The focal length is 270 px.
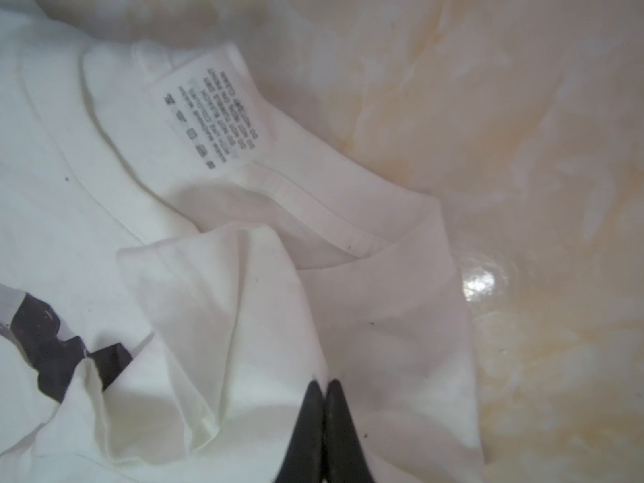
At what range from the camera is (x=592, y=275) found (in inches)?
3.64

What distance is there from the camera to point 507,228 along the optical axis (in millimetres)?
95

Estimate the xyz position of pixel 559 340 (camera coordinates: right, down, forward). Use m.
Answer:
(0.088, 0.034, 0.099)

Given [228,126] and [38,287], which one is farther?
[38,287]

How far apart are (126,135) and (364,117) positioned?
0.264 feet

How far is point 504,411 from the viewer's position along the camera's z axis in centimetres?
11.1

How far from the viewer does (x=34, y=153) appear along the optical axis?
0.098 meters

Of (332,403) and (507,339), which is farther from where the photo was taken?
(507,339)

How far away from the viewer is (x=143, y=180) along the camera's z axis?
97 millimetres

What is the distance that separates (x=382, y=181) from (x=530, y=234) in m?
0.053

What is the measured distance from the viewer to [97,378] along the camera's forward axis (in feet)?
0.462

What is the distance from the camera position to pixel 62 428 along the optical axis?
15.4cm

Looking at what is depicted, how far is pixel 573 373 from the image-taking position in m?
0.101

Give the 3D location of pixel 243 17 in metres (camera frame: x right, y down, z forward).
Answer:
(-0.028, -0.075, 0.097)

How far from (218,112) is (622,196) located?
129 mm

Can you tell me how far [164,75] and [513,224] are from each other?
0.393 ft

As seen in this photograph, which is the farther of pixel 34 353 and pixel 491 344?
pixel 34 353

